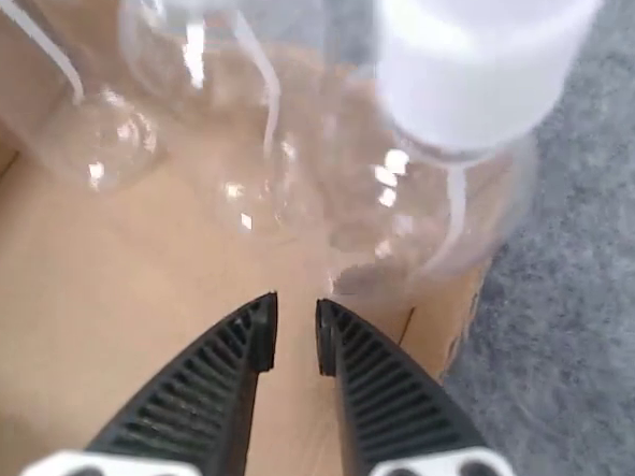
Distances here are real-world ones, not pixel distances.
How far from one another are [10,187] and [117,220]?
0.135ft

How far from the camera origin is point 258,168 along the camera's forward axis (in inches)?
7.06

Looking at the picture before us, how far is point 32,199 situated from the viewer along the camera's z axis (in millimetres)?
176

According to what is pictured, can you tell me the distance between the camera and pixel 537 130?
19.0 cm

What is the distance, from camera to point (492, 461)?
0.250 feet

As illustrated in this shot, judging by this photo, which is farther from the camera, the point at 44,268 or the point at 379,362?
the point at 44,268

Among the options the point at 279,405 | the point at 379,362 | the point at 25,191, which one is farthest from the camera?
the point at 25,191

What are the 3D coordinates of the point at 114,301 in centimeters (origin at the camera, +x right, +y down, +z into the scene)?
(-6.7, 2.1, 16.4)

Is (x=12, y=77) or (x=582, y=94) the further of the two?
(x=582, y=94)

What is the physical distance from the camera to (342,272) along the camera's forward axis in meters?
0.17

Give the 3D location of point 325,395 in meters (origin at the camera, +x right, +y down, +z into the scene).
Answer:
(0.002, 0.050, 0.154)

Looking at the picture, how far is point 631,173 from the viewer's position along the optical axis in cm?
18.3

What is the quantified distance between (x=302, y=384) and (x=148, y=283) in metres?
0.06

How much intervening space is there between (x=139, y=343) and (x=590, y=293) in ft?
0.51

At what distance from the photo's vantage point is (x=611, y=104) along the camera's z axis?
19.4cm

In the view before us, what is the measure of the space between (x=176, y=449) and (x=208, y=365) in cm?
2.3

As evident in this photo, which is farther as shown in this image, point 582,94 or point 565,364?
point 582,94

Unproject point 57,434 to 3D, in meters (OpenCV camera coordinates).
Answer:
(-0.079, 0.060, 0.151)

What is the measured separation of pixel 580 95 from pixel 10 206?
22.2cm

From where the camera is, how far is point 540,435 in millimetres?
153

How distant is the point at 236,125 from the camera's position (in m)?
0.18

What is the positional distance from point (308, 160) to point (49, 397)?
11.3cm

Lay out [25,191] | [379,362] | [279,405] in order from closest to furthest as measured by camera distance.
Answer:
[379,362], [279,405], [25,191]
